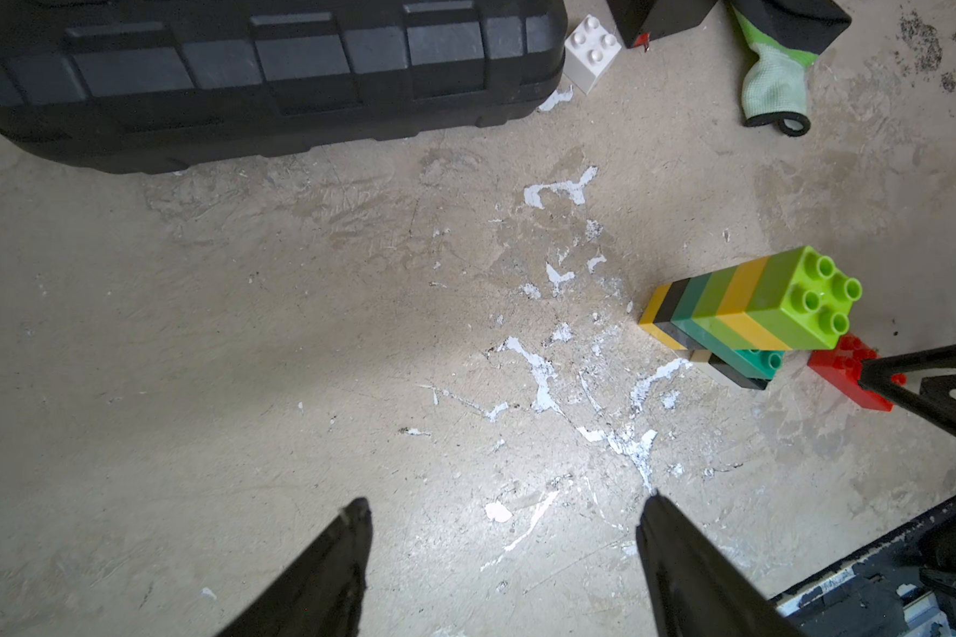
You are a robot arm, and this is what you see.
* **the black-and-green work glove at column 791, row 24 lateral side vs the fingertips:** Right
* **Up or down in image to aim the jaws at the black-and-green work glove at column 791, row 24:** Up
* **tool tip to the black-and-green work glove at column 791, row 24 along axis:** 11.6 inches
